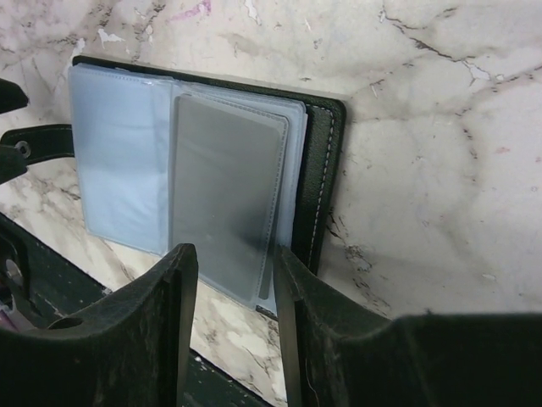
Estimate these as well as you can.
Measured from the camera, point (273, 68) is 14cm away.
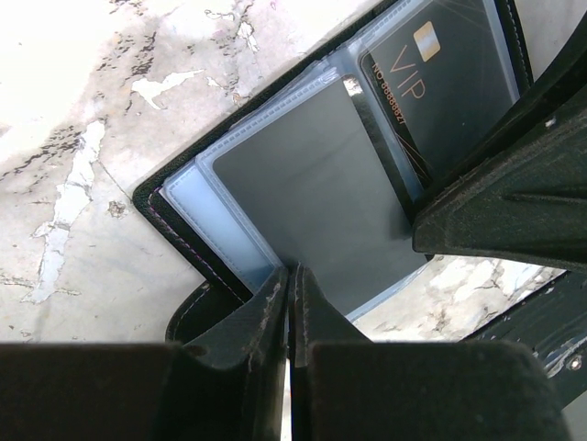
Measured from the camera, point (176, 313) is 15cm away.
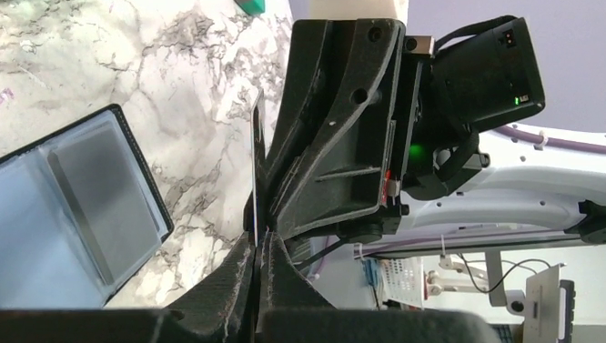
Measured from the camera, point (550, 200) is 42cm away.
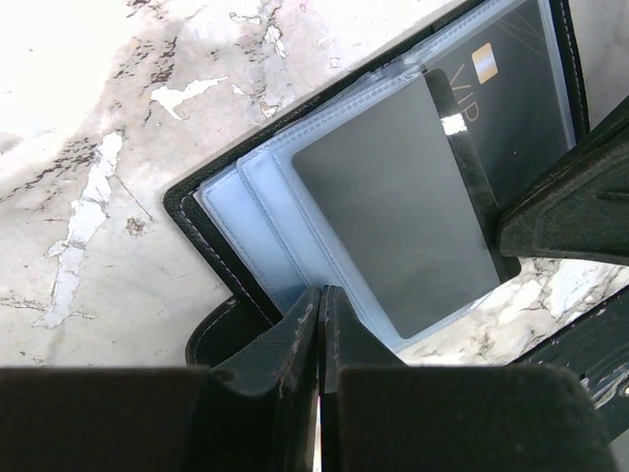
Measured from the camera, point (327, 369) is 8cm away.
